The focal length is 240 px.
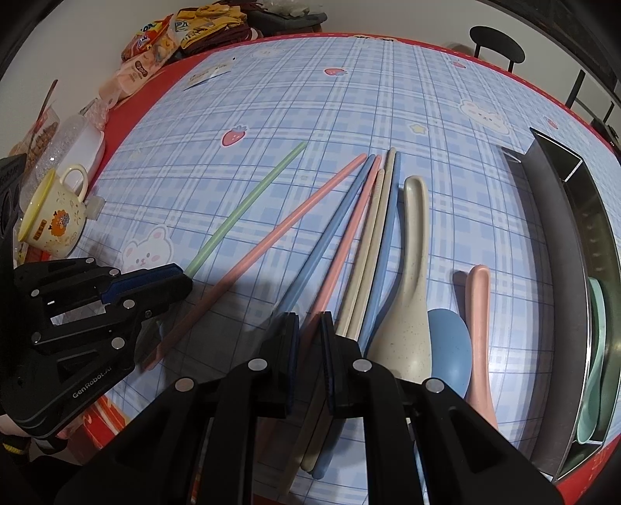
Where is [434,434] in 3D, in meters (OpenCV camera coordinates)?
(0.036, 0.050, 0.047)

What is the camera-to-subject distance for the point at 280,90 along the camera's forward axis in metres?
0.23

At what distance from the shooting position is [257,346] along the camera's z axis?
12.9 centimetres

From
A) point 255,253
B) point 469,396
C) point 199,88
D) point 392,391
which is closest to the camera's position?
point 392,391

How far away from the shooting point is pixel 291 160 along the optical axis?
6.98 inches

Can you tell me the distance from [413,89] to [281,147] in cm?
17.5

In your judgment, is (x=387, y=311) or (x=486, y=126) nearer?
(x=387, y=311)

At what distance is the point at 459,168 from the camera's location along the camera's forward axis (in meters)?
0.16

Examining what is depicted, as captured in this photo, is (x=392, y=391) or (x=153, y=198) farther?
(x=153, y=198)

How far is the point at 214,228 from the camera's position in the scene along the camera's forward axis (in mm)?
164

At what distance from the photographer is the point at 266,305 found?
138mm

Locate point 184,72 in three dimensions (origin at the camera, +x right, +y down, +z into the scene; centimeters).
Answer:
(-25.9, -38.6, 33.3)

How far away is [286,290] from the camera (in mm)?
140

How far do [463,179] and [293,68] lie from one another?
10.33 inches

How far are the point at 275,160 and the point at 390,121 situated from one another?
0.364ft

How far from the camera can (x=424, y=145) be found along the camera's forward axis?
0.551 feet

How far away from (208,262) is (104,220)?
0.575ft

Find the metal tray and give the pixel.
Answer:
[550, 218]
